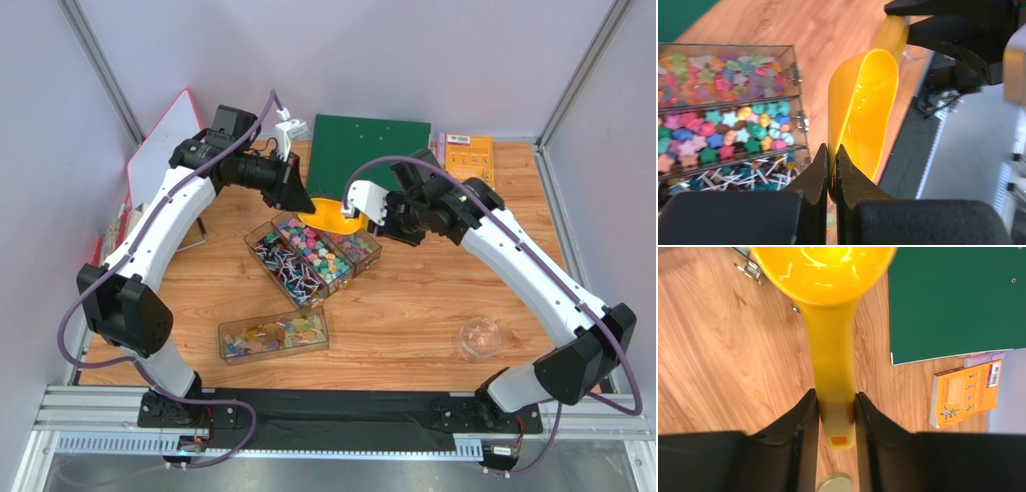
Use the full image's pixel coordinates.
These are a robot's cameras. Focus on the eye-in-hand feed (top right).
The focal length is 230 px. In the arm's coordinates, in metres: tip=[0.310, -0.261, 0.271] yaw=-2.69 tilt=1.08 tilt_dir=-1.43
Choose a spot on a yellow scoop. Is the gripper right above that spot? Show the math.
Yellow scoop: pixel (865, 102)
Spot straight below the gripper: (758, 148)
Offset right in the image: about 0.046 m
Offset up in the image: about 0.040 m
Image right, in the arm's axes = (cos(yaw), sin(yaw)) = (cos(-2.69), sin(-2.69)) = (-0.900, -0.436)
Image up, in the arm's axes = (-sin(yaw), cos(yaw)) = (0.436, -0.900)
Move = offset right * image right + offset up * image up = 0.046 * (-0.900, -0.436) + 0.040 * (0.436, -0.900) = (-0.024, -0.056) m
Target = tip + move = (0.310, -0.261) + (-0.024, -0.056) = (0.286, -0.317) m
Distance to move = sqrt((-0.024)^2 + (-0.056)^2) = 0.061 m
Lined up (within 0.02 m)? 0.061 >= 0.02, so no
